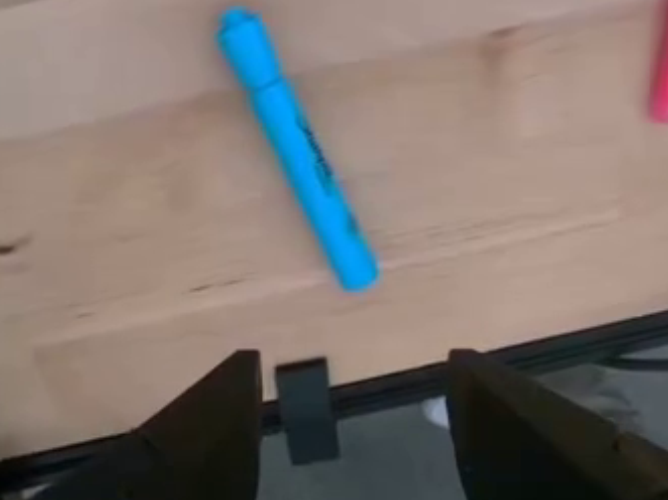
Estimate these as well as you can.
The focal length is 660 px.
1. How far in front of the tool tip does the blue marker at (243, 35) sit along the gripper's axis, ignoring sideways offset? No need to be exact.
about 15 centimeters
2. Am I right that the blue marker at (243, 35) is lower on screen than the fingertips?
no
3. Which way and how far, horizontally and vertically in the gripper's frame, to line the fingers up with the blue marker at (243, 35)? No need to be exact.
3 centimeters left / 5 centimeters up
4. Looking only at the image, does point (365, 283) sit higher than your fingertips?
yes
